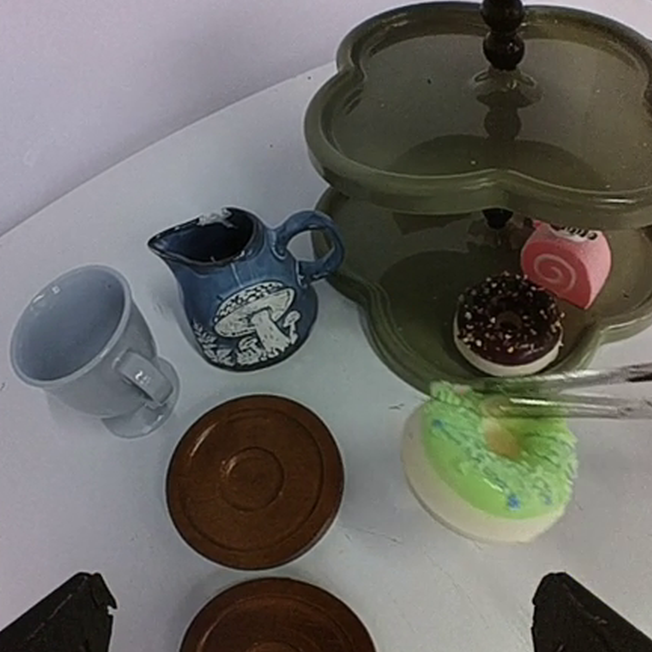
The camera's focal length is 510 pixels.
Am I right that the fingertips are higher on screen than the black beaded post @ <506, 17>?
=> no
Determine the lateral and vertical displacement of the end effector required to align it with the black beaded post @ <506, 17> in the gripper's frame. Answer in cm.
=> 9.5cm to the right, 14.9cm up
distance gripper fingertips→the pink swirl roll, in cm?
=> 28.8cm
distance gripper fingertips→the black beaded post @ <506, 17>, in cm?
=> 27.6cm
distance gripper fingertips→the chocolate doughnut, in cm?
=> 23.1cm
